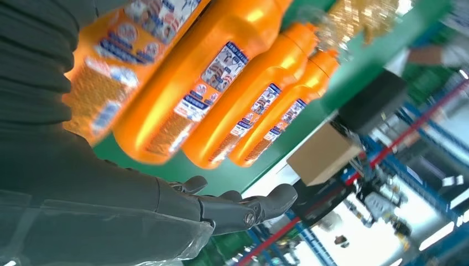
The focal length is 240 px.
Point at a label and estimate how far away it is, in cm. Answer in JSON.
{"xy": [225, 67], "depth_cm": 28.4}
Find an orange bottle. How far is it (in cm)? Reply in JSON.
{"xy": [307, 90], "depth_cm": 43.2}
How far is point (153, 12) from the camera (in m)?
0.19
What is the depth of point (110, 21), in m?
0.17
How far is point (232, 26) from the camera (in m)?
0.26
